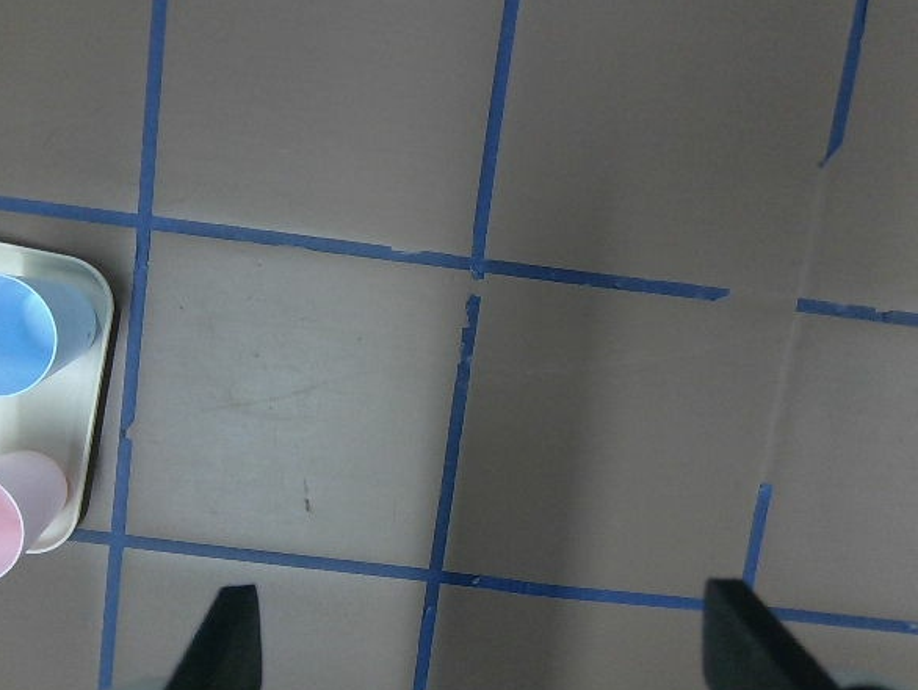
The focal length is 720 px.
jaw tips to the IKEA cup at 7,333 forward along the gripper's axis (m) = 0.337
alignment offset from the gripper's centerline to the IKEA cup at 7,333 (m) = left: 0.294, up: 0.024
